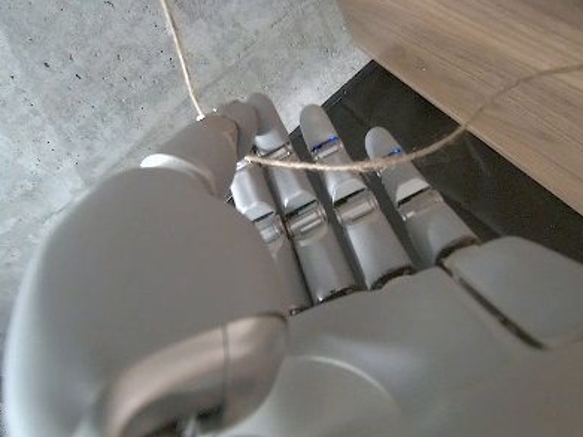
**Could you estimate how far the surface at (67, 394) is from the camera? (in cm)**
4.3 centimeters.

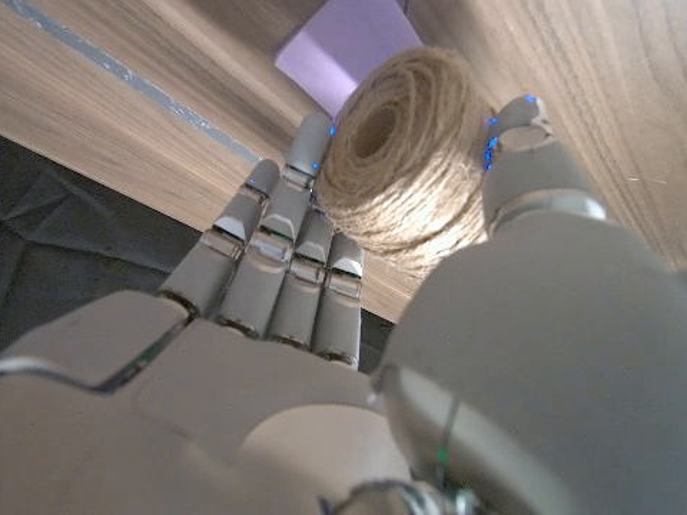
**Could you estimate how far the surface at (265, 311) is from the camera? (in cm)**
10.4 centimeters.

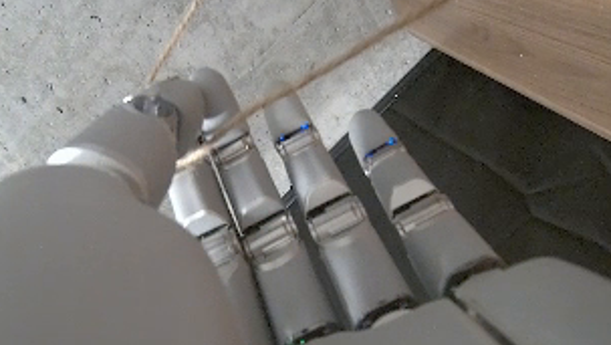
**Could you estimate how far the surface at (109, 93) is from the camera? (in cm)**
77.4 centimeters.

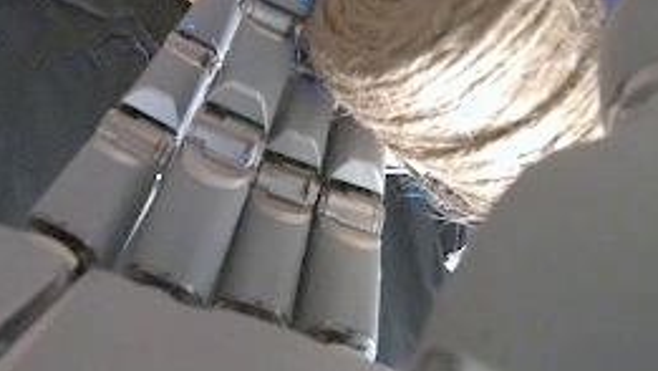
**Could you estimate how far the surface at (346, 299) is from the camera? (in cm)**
11.7 centimeters.

